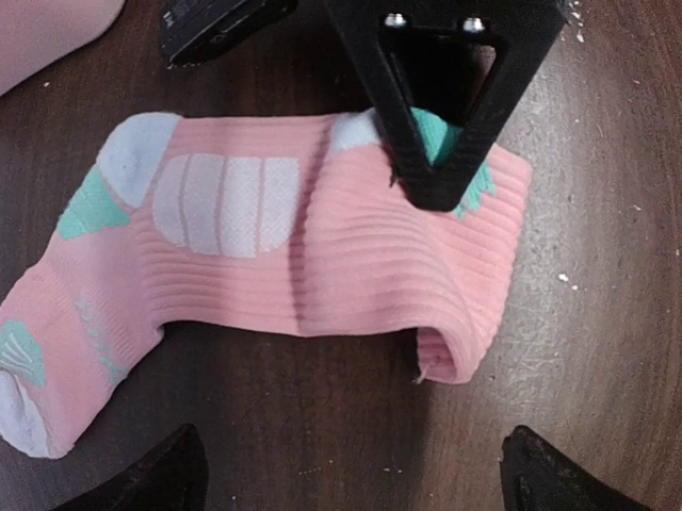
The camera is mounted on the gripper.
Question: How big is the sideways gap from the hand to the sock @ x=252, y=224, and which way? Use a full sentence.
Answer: The left/right gap between the gripper fingers and the sock @ x=252, y=224 measures 38 mm left.

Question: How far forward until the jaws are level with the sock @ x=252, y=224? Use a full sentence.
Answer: The gripper's remaining advance to be level with the sock @ x=252, y=224 is 61 mm.

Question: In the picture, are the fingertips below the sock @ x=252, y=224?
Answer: Yes.

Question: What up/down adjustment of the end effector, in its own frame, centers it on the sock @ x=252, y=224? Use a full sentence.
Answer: The vertical component of the sock @ x=252, y=224's offset from the gripper axis, in the wrist image, is 48 mm up.

